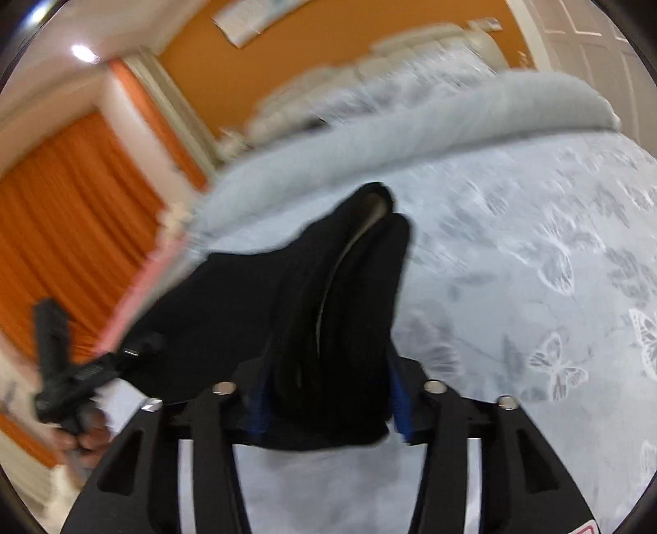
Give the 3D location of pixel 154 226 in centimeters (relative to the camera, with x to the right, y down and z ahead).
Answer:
(-174.3, -49.9, 206.4)

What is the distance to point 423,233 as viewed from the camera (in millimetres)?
401

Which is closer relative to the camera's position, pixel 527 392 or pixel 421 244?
pixel 527 392

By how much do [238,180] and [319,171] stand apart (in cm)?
45.0

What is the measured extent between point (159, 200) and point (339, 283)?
2.70 m

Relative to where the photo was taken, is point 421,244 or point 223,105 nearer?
point 421,244

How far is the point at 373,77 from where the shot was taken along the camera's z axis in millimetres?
1157

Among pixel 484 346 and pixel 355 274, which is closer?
pixel 355 274

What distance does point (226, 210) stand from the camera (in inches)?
39.56

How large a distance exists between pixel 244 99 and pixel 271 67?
37.5 centimetres

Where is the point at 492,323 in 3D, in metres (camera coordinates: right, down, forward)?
(0.177, 0.051, 0.233)

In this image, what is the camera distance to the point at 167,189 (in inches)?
76.53

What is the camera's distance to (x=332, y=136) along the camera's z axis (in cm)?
76.5

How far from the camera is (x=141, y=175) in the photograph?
186.0 cm

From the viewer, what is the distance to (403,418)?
0.224ft

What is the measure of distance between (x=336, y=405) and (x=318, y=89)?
1.76m

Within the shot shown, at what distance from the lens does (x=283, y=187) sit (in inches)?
33.21

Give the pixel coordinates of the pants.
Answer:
(287, 296)
